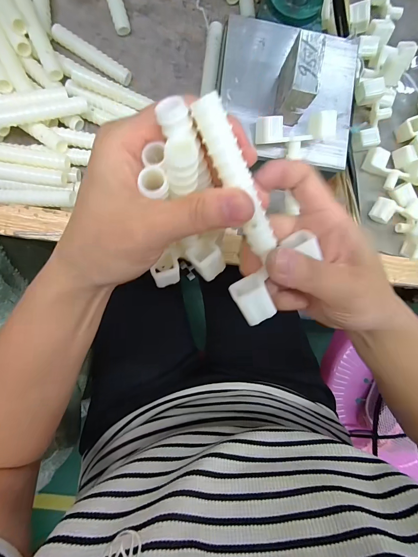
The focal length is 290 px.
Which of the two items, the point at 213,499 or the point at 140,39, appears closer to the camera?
the point at 213,499

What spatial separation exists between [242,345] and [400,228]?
0.878 ft

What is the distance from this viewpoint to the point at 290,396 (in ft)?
1.221

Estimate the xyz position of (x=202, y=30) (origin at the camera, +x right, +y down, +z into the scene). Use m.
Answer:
(-0.007, -0.255, 0.298)

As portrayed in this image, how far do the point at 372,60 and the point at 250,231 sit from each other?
0.306 meters

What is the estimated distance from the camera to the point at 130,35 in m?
0.293

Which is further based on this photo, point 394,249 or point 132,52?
point 394,249

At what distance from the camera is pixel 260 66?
0.843 feet

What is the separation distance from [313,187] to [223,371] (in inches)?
12.28

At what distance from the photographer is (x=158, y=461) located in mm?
248

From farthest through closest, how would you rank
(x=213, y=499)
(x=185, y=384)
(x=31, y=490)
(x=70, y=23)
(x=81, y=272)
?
1. (x=185, y=384)
2. (x=70, y=23)
3. (x=31, y=490)
4. (x=213, y=499)
5. (x=81, y=272)

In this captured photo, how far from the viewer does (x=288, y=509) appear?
8.29 inches

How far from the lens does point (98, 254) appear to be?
0.145 metres

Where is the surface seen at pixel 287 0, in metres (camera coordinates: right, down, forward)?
(0.074, -0.260, 0.270)

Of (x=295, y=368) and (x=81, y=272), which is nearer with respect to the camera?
(x=81, y=272)

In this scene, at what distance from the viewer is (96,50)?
11.12 inches

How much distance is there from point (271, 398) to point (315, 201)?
27.6cm

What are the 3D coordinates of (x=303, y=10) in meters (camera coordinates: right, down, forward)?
(0.089, -0.253, 0.273)

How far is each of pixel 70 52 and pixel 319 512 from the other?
17.57 inches

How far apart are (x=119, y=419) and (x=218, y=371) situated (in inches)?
5.70

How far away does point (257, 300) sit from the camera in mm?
156

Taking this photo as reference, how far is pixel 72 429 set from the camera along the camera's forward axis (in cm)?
35.8

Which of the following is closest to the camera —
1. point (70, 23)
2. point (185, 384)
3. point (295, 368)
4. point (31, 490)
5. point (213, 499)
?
point (213, 499)
